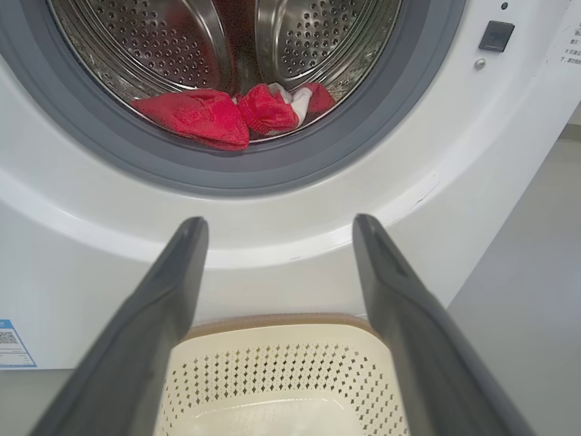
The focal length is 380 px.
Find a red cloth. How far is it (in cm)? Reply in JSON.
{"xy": [266, 113], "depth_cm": 37.0}
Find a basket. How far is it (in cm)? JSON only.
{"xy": [273, 388], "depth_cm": 49.5}
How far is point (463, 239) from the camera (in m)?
0.373
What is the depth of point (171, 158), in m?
0.333
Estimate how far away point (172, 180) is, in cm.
34.3
